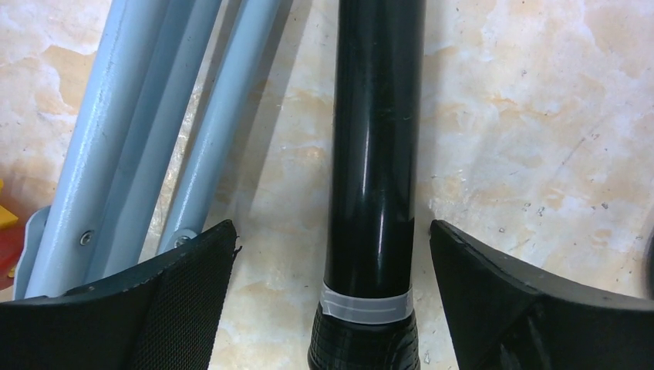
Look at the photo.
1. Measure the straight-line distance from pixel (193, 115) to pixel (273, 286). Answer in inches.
roughly 3.4 inches
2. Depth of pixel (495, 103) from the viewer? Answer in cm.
It's roughly 14.3 centimeters from the lens.
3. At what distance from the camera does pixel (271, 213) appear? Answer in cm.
15.3 centimeters, roughly.
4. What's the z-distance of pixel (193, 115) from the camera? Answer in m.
The depth is 0.147 meters.
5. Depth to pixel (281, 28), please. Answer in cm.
Looks like 14.1 centimeters.
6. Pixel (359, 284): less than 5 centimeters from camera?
No
